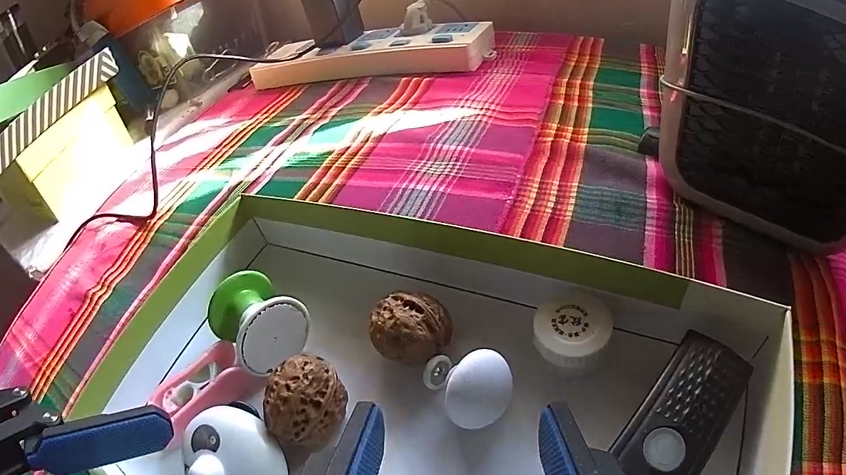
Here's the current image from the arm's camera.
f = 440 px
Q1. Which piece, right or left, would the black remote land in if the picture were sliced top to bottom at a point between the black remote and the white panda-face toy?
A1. right

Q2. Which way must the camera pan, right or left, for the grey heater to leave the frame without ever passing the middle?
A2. left

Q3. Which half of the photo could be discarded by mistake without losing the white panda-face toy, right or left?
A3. right

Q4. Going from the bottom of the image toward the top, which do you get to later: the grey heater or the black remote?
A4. the grey heater

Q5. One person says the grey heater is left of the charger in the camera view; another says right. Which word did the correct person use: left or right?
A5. right

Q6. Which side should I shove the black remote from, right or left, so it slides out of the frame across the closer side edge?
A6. left

